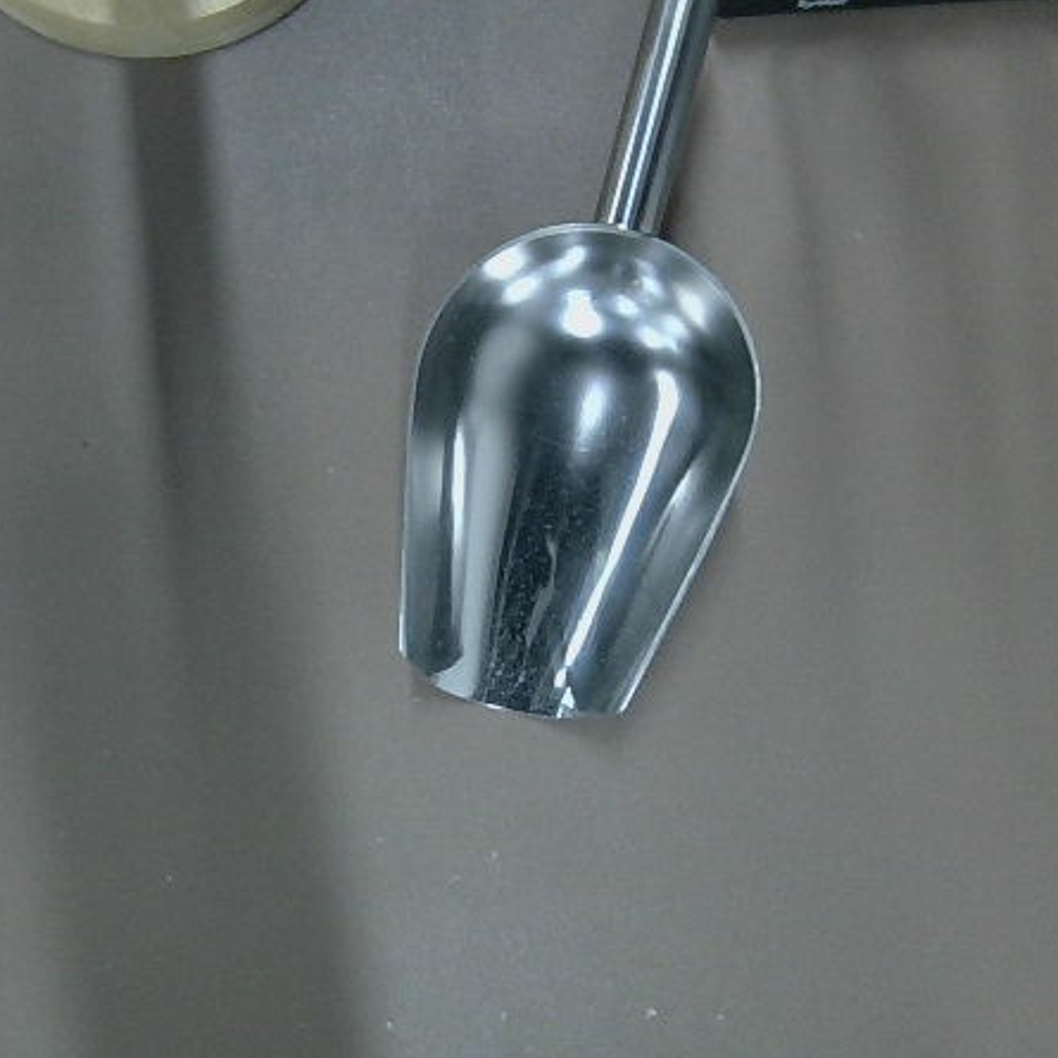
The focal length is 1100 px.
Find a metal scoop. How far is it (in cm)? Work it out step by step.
Position in the image: (571, 500)
Edges: (541, 714), (634, 66)
Span in pixels = √((634 - 541)² + (714 - 66)²) = 655 px
Actual span ≈ 18.8 cm
Depth = focal length · actual span / span in pixels = 1100 · 18.8 / 655 = 31.6 cm
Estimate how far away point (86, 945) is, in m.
0.344
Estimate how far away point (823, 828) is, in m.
0.345
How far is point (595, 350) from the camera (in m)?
0.308
